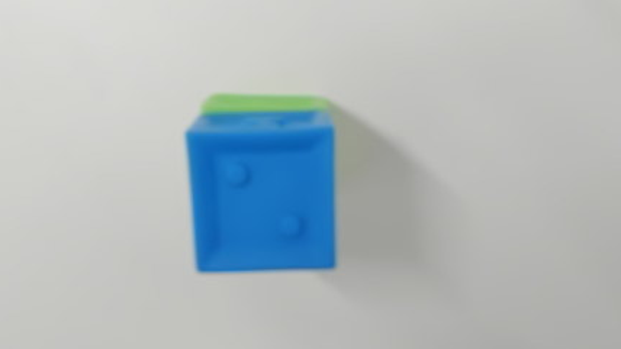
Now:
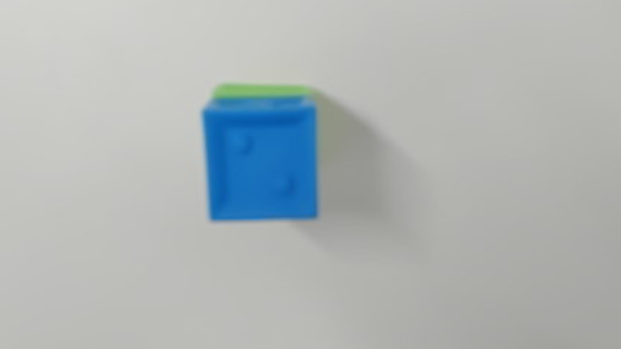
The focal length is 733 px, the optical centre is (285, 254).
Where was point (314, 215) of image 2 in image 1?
[331, 264]
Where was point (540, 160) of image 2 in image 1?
[603, 183]
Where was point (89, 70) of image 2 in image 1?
[51, 80]
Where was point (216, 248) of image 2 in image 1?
[210, 293]
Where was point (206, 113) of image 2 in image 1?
[192, 137]
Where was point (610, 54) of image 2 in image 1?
out of view
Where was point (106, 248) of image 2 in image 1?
[77, 295]
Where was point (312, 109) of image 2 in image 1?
[329, 129]
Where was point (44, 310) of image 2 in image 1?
out of view
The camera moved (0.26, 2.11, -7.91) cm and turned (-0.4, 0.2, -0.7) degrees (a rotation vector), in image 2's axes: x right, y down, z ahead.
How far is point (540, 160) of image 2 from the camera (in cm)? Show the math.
Same point in image 1: (603, 183)
Lens distortion: small
With the camera's turn undone = (603, 183) rotated by (0.4, -0.2, 0.7) degrees = (601, 182)
Disparity in x = 601 - 540 = 61 px
Pixels from centre = 601 - 285 = 316 px
Depth = (focal length × move right - pixels from centre × move ahead) / disparity = (733 × 0.26 - 316 × (-7.91)) / 61 = (190.58 - (-2499.56)) / 61 = 2690.14 / 61 = 44.1 cm
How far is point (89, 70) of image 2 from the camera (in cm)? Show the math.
Same point in image 1: (51, 80)
Lens distortion: small
With the camera's turn undone = (51, 80) rotated by (0.4, -0.2, 0.7) degrees = (50, 72)
Disparity in x = 50 - 89 = -39 px
Pixels from centre = 50 - 285 = -235 px
Depth = (focal length × move right - pixels from centre × move ahead) / disparity = (733 × 0.26 - (-235) × (-7.91)) / (-39) = (190.58 - 1858.85) / (-39) = -1668.27 / (-39) = 42.8 cm
